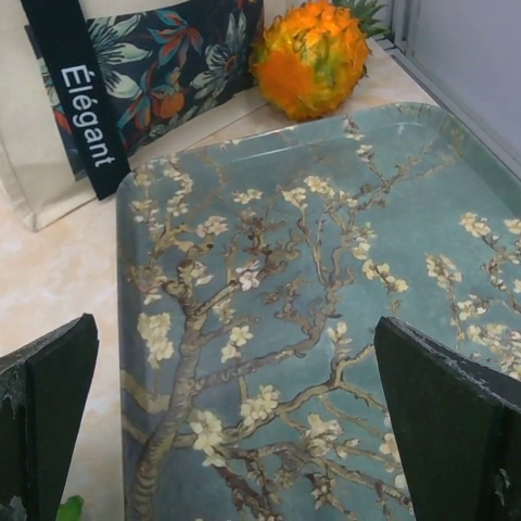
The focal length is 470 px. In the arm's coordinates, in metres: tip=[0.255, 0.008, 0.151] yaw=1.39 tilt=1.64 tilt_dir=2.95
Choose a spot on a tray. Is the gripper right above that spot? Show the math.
Tray: pixel (317, 227)
Going straight down, the gripper lands at: (278, 481)
Offset right in the image ≈ 0.041 m
Offset up in the image ≈ 0.184 m
Image right, in the arm's axes = (cos(yaw), sin(yaw)) = (cos(1.39), sin(1.39)) = (0.180, 0.984)
Image up, in the arm's axes = (-sin(yaw), cos(yaw)) = (-0.984, 0.180)
Move = offset right * image right + offset up * image up = 0.041 * (0.180, 0.984) + 0.184 * (-0.984, 0.180) = (-0.174, 0.073) m
Goal = tip + move = (0.255, 0.008) + (-0.174, 0.073) = (0.081, 0.081) m
Distance to move = sqrt((-0.174)^2 + 0.073^2) = 0.189 m
Lined up (within 0.02 m)? 0.189 >= 0.02, so no
